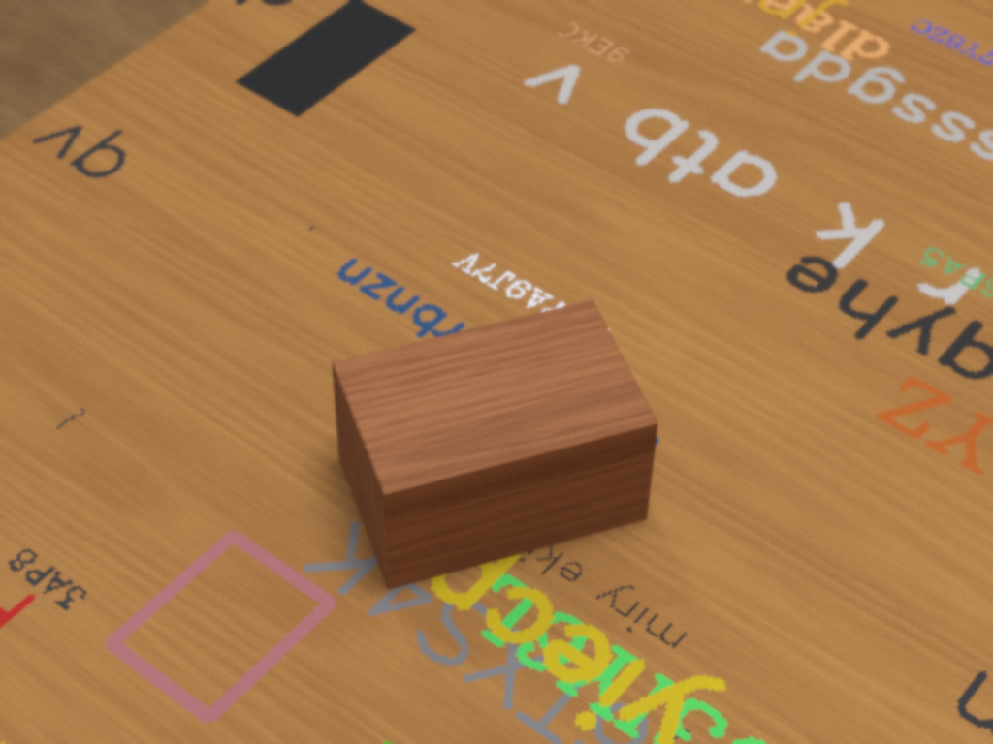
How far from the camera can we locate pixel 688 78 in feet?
1.47

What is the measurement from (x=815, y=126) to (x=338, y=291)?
0.12m

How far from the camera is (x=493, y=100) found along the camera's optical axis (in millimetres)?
441

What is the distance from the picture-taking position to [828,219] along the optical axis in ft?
1.36

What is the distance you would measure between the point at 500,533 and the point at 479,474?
19mm

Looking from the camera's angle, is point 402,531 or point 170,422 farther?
point 170,422

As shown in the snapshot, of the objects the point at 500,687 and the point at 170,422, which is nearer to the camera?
the point at 500,687

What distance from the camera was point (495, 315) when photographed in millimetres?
395

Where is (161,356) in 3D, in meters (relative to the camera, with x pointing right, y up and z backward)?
(-0.067, 0.003, -0.386)

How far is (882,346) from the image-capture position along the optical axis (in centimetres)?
39.0

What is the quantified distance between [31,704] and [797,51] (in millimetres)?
236

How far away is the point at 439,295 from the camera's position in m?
0.40

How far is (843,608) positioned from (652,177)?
4.67 inches

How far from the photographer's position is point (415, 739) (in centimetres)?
32.7

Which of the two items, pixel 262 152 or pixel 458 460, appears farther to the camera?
pixel 262 152

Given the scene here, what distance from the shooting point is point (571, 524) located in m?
0.35

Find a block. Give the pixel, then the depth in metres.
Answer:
[493,442], 0.335 metres

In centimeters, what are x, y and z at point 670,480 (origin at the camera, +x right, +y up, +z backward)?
(3.3, -2.1, -36.6)
